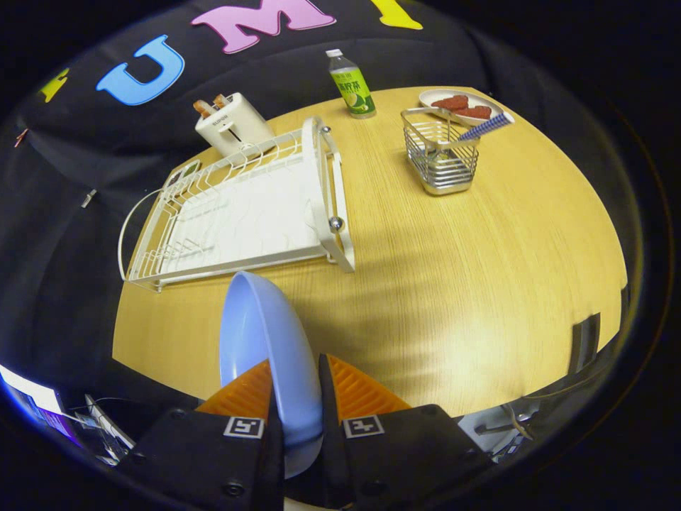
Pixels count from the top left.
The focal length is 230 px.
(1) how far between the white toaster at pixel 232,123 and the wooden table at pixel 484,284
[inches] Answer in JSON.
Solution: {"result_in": 20.4}
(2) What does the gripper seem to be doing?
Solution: It seems to be moving a blue bowl to or from the rack.
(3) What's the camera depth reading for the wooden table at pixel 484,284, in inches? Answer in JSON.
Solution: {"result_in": 9.0}
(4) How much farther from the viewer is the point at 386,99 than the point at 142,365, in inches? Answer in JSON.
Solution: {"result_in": 6.7}
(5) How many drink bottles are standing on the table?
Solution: There is one bottle on the table.
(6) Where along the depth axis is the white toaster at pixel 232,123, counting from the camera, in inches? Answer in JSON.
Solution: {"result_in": 14.0}
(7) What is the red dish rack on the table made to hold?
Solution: The dish rack is white, not red; it holds dishes.
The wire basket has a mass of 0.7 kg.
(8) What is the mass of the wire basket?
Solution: 0.7 kg
